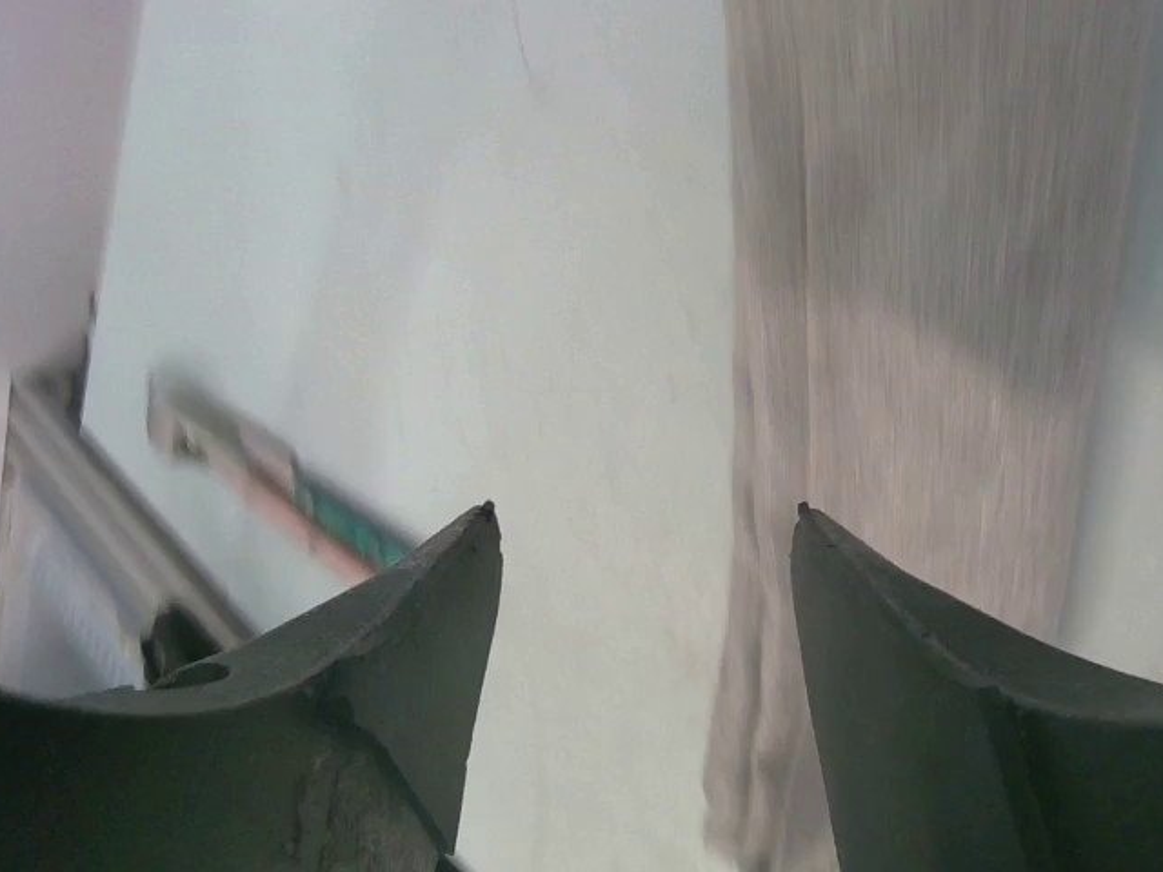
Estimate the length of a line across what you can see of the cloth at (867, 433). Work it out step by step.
True size: about 9.4 cm
Opposite edges: (736, 430), (1083, 439)
Apparent size = sqrt((1083 - 736)^2 + (439 - 430)^2) = 347 px
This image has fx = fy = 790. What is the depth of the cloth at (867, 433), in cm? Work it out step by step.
Distance from the camera = focal length * true size / apparent size = 790 * 9.4 / 347 = 21.4 cm
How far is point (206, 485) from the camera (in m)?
0.411
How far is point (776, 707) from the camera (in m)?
0.248
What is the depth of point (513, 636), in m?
0.307
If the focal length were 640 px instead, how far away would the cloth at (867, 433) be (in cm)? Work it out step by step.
Distance from the camera = focal length * true size / apparent size = 640 * 9.4 / 347 = 17.3 cm
